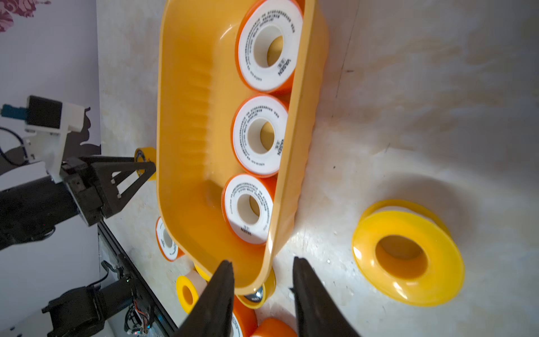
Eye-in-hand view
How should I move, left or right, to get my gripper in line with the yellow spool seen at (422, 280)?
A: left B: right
B
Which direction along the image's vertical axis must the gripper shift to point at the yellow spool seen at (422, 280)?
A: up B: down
B
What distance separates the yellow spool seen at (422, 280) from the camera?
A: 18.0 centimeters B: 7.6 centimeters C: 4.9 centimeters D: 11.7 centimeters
D
